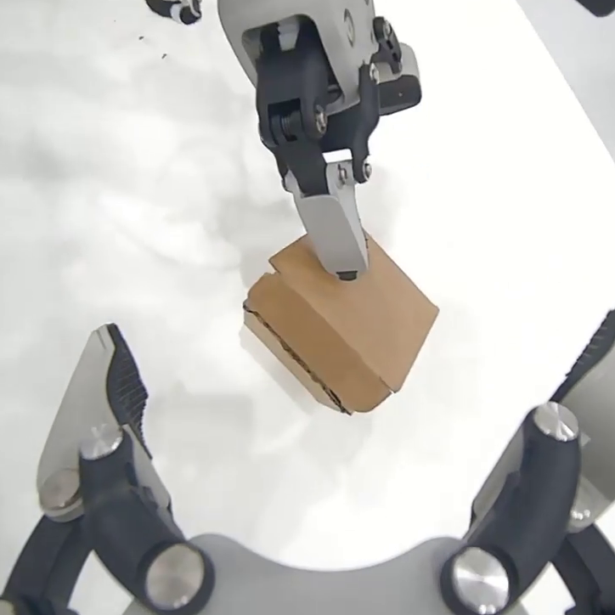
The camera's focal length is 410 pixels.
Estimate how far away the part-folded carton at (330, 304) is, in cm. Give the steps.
Physical span ≈ 8.2 cm
Endpoints: (279, 250), (403, 382)
Apparent span = sqrt((403 - 279)^2 + (382 - 250)^2) = 181 px
Depth = focal length * physical span / apparent span = 410 * 8.2 / 181 = 18.6 cm
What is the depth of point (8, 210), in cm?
27.5
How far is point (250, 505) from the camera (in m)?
0.276
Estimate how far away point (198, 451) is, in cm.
27.5
